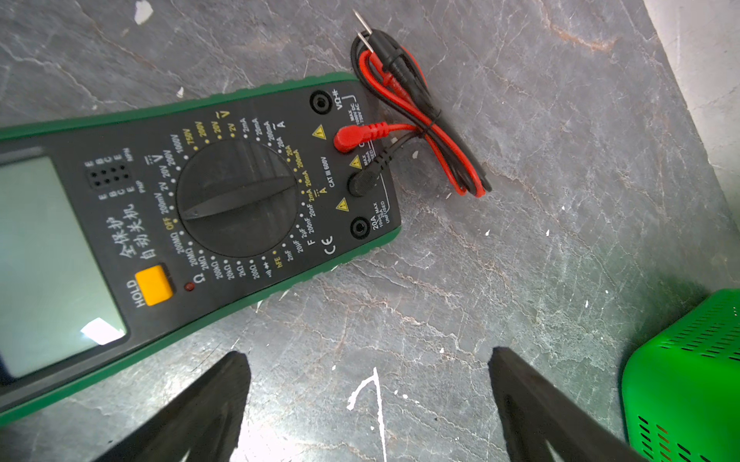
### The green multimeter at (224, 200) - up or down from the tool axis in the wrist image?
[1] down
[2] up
2

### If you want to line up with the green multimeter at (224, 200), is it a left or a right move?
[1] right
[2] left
2

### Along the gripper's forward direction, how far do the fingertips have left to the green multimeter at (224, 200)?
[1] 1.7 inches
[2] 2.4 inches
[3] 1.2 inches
3

